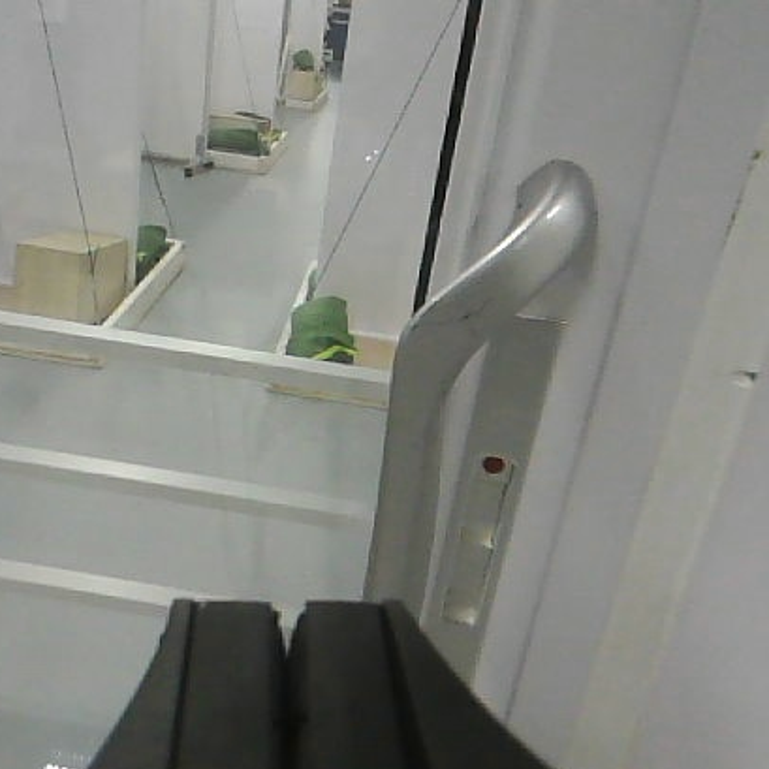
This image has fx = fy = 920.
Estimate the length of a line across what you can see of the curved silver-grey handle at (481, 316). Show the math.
Physical size ≈ 18.7 cm
Opposite edges: (368, 564), (552, 162)
Size in pixels = √((552 - 368)² + (564 - 162)²) = 442 px
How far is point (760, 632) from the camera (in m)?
0.400
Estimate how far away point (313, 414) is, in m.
0.429
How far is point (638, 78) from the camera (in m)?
0.336
